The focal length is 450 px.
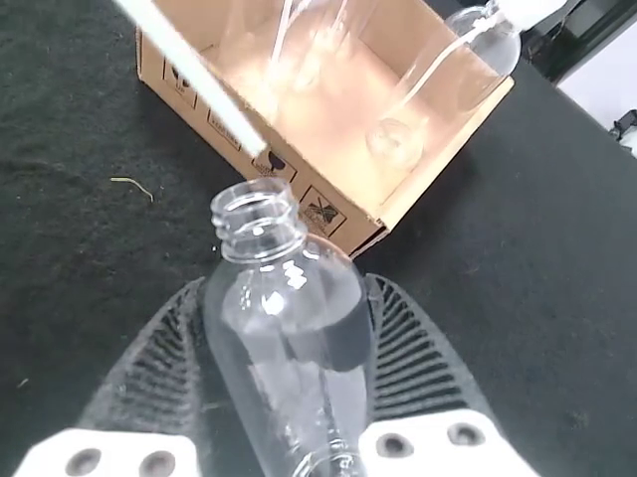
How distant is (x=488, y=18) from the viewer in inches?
8.17

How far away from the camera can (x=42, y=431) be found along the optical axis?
168 mm

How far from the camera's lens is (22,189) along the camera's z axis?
0.202 metres

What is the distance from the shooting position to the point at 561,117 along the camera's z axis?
364 mm

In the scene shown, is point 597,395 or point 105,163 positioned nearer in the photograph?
point 105,163

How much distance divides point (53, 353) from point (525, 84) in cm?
37.0

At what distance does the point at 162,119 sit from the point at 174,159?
2.5cm

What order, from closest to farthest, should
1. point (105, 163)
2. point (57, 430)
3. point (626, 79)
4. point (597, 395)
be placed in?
1. point (57, 430)
2. point (105, 163)
3. point (597, 395)
4. point (626, 79)

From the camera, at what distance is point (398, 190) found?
0.781 ft

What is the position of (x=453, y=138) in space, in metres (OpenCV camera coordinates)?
(0.071, -0.048, 0.229)

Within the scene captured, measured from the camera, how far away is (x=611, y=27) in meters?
1.184

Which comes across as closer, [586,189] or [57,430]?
[57,430]

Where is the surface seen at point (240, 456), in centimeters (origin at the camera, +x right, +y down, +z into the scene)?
(-2.9, 8.8, 17.9)

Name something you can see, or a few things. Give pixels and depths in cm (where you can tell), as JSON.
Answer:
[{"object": "cardboard box", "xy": [327, 203], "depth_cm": 20.6}, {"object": "dip tube", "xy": [200, 88]}]

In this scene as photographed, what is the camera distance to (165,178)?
0.227 meters

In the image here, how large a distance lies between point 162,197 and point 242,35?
4.74 inches

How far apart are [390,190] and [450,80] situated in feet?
0.220

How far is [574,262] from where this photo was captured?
299 mm
